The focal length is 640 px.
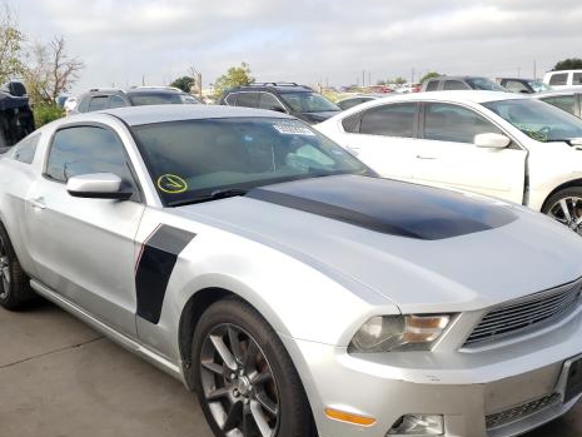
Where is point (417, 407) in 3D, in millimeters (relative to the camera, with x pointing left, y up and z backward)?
(-429, -640, -2159)

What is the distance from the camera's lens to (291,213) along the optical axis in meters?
2.92

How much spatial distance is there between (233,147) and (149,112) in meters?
0.63

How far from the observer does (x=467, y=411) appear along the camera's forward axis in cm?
219

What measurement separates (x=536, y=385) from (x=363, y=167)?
2001mm

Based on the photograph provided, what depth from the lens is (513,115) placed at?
20.1 ft

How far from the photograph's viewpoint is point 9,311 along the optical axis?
15.6 feet

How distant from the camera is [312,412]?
2336 mm

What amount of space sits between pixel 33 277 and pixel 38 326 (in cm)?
38

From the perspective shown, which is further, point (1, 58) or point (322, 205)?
point (1, 58)

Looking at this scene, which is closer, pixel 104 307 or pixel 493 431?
pixel 493 431

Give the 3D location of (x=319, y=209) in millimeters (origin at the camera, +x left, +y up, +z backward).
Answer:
(-133, 40, -2956)

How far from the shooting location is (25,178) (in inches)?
171

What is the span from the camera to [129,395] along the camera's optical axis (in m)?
3.40

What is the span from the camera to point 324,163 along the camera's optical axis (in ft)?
12.7

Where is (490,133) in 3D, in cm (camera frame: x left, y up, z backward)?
(-185, 79, -592)

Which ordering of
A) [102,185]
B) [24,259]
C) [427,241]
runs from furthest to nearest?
[24,259] > [102,185] > [427,241]

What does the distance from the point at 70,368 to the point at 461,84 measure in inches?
578

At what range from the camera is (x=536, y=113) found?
6.33 meters

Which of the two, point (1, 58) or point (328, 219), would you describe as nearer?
point (328, 219)

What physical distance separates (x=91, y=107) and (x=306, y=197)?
1009cm

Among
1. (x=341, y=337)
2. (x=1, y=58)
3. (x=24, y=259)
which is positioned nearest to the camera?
(x=341, y=337)

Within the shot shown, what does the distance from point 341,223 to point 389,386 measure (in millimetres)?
851
